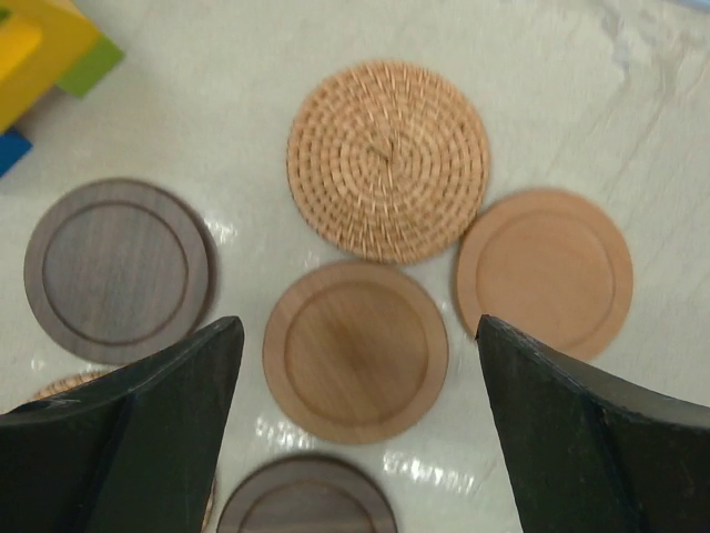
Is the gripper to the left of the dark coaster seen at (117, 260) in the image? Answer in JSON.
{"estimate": false}
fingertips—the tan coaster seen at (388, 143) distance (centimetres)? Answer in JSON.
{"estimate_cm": 10.5}
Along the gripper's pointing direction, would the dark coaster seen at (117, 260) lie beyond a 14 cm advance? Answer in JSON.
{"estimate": false}
